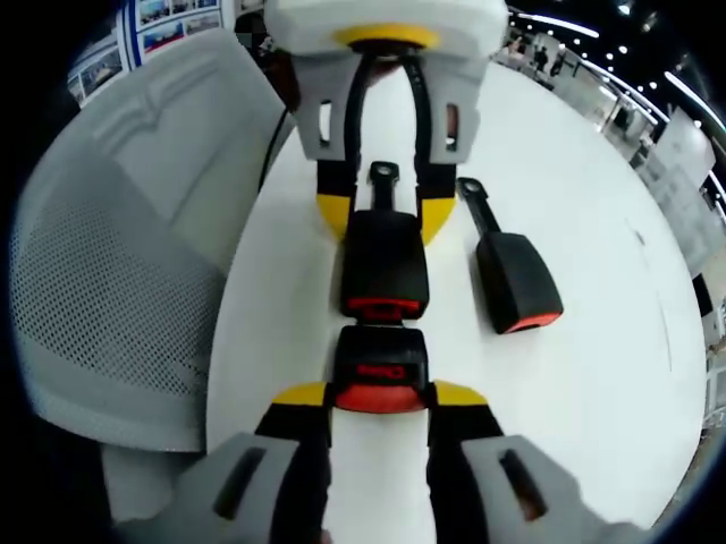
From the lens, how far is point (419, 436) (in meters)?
0.117

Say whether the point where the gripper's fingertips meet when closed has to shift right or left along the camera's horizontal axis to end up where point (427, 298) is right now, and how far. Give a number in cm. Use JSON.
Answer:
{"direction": "right", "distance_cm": 2.7}

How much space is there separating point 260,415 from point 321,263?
4.40 inches

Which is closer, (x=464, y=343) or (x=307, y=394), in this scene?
(x=307, y=394)

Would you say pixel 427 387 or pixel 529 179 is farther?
pixel 529 179

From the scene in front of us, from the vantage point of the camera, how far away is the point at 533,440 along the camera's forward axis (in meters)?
0.110

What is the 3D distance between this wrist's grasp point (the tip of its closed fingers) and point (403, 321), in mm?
45

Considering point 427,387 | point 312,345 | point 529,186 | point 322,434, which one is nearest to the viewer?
point 322,434

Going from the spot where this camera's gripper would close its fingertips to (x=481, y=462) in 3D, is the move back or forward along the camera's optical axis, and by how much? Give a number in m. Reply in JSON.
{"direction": "back", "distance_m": 0.080}

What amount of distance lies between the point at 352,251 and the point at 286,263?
57 millimetres

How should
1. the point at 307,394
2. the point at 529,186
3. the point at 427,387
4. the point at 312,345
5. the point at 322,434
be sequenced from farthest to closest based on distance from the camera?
the point at 529,186, the point at 312,345, the point at 427,387, the point at 307,394, the point at 322,434

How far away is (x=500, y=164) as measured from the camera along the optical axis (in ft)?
0.803

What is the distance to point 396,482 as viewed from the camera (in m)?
0.102

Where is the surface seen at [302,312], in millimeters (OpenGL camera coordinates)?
(-45, -22, -151)

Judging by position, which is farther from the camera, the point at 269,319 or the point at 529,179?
the point at 529,179

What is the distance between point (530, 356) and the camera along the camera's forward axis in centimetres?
14.0

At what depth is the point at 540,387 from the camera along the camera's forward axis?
0.421 ft

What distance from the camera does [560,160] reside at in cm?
28.8

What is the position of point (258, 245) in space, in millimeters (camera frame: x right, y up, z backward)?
(-89, 26, -174)

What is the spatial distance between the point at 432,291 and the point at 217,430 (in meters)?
0.176

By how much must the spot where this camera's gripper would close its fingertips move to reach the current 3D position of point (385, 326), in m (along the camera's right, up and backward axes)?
(0.004, 0.033, -0.011)

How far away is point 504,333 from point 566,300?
0.290ft

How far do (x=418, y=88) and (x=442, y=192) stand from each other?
6.2 centimetres

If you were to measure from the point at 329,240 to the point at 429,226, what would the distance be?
0.245 feet

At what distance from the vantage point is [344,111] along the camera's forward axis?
99 millimetres

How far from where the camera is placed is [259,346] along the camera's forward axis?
0.139m

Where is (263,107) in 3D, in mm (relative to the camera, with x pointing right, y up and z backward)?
(-158, 251, -260)
